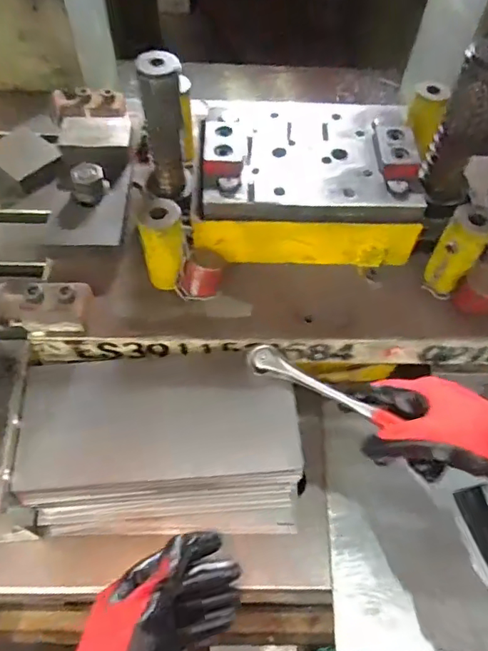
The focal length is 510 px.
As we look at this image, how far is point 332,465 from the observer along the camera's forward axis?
1.909ft

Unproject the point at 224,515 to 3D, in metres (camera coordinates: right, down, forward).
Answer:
(-0.021, 0.200, 0.536)

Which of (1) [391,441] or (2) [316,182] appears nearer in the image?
(1) [391,441]

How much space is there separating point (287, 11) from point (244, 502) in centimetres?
230.0

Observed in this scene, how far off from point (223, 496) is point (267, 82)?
3.667 ft

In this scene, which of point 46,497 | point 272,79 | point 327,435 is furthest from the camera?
point 272,79

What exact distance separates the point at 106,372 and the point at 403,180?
1.180 feet

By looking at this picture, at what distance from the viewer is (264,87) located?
4.263ft

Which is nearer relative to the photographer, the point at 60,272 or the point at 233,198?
the point at 233,198

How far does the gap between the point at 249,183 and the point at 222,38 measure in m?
2.294

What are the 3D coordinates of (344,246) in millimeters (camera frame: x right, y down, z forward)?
(109, -85, 551)

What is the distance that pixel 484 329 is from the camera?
0.533 m

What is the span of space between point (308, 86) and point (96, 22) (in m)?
0.553

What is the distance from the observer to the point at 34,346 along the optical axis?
1.706 ft

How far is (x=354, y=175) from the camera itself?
0.526 m

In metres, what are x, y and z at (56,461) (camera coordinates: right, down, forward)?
(-0.178, 0.129, 0.484)

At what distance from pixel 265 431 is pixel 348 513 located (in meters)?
0.152

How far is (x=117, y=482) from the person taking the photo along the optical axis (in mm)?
503

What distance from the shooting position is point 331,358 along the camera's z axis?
0.545 m

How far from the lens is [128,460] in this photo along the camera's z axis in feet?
1.675

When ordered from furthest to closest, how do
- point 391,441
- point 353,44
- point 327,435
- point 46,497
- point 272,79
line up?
point 353,44 → point 272,79 → point 327,435 → point 46,497 → point 391,441

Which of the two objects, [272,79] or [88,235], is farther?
[272,79]

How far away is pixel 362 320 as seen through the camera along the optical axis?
53.6cm
